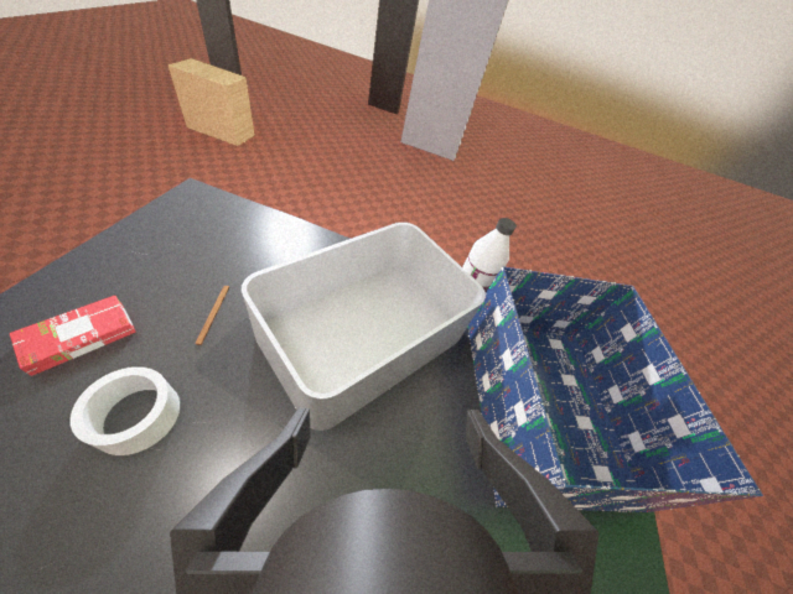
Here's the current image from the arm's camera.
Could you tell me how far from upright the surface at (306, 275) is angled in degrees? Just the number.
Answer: 0
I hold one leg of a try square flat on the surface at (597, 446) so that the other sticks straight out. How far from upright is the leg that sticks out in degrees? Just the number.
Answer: 0
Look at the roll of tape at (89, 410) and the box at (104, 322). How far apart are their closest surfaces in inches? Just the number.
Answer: 3
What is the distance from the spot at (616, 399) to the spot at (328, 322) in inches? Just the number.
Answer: 21
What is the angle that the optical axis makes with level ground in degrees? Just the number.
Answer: 49
